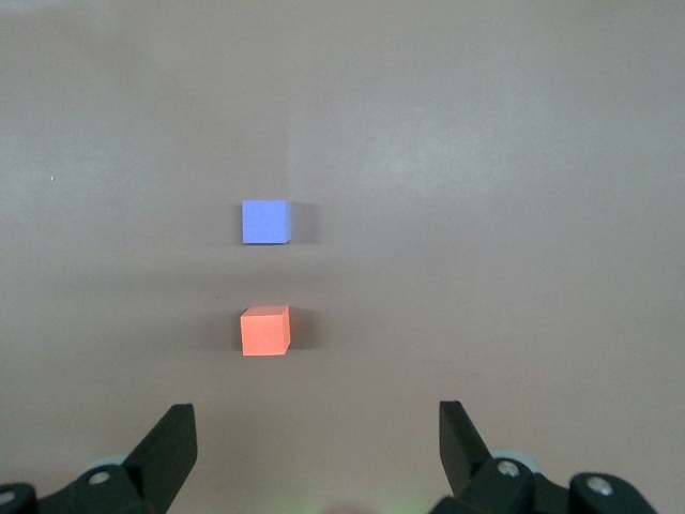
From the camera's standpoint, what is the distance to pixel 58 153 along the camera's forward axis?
63.7 cm

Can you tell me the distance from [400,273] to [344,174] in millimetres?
177

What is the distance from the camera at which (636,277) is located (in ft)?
2.097

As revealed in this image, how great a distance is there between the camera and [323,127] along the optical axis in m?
0.622

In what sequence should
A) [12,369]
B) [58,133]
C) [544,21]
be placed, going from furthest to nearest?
1. [12,369]
2. [58,133]
3. [544,21]

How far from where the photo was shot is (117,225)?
65.0 centimetres

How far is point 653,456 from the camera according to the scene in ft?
2.219

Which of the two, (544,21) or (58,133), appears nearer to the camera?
(544,21)

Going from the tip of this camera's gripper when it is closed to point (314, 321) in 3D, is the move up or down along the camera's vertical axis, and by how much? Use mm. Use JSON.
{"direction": "down", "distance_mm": 41}

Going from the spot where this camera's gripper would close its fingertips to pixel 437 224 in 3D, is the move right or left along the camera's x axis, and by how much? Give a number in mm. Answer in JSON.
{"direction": "right", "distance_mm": 152}

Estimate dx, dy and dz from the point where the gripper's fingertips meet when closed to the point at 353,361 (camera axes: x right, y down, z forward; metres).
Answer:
(0.025, 0.106, 0.506)

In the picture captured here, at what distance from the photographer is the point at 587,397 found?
0.667 meters

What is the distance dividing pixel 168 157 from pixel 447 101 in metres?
0.432

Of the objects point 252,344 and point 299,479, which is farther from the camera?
point 299,479

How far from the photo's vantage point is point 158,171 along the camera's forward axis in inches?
25.09

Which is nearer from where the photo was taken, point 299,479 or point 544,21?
point 544,21

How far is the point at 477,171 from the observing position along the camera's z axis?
0.625 metres

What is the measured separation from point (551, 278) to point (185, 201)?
583 mm

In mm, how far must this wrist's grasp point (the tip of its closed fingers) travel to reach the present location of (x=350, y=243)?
488

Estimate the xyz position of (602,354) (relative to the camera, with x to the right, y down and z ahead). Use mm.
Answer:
(411, 154, 657)

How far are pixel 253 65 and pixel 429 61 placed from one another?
0.858 feet

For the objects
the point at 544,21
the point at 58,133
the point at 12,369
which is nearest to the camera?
the point at 544,21

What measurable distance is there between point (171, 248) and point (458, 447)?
2.024 ft

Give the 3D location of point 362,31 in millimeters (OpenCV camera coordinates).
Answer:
(25, -333, 603)

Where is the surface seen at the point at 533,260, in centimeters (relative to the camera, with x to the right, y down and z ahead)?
(29.2, 0.3, 64.0)

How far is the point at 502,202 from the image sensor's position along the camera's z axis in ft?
2.068

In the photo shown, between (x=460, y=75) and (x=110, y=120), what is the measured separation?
533 millimetres
